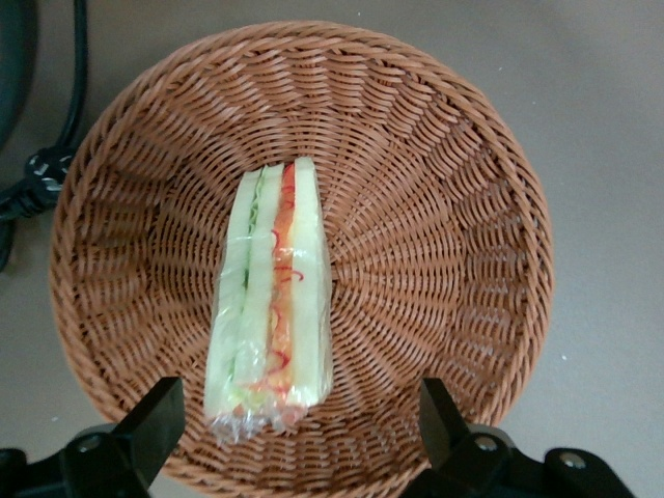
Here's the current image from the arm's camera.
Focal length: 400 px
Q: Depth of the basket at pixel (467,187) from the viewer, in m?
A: 0.253 m
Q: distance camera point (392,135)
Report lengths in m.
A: 0.265 m
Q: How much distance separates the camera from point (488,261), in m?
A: 0.259 m
